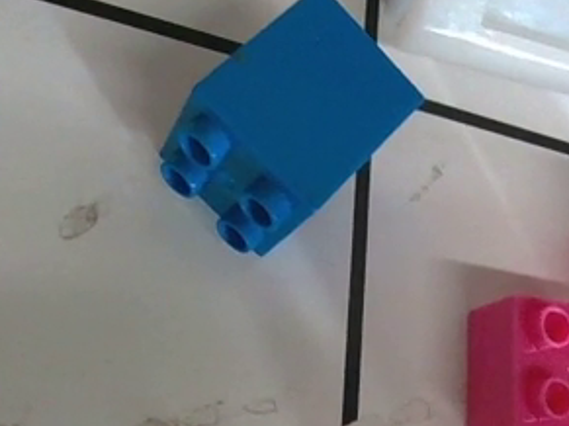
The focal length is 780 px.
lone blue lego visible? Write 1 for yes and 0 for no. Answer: 1
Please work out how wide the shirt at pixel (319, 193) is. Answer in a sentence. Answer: This photo doesn't show any shirt.
